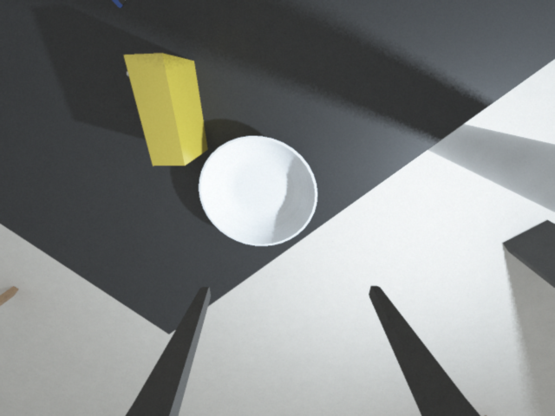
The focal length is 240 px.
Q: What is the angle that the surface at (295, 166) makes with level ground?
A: 40°.
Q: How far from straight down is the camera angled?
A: 27°.
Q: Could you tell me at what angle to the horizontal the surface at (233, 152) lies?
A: 42°.
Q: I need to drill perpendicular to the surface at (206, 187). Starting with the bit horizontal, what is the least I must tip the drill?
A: 39°.
